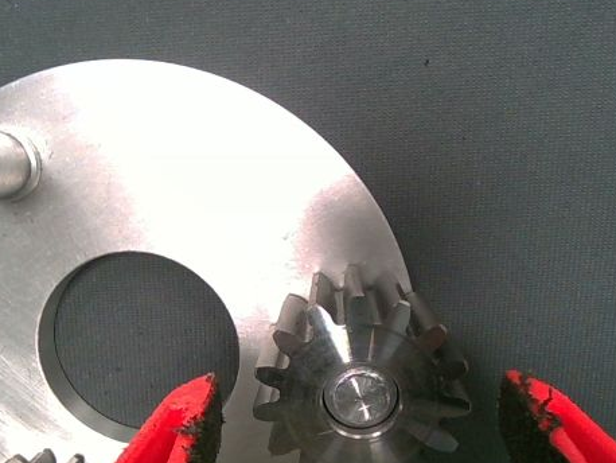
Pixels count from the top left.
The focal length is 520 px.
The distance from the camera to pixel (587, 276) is 12.4 cm.
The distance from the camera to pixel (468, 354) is 12.8 cm.
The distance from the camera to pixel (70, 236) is 12.0 cm.
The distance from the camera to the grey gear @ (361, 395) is 9.1 cm.
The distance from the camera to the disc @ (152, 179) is 11.8 cm.
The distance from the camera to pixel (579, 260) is 12.4 cm.
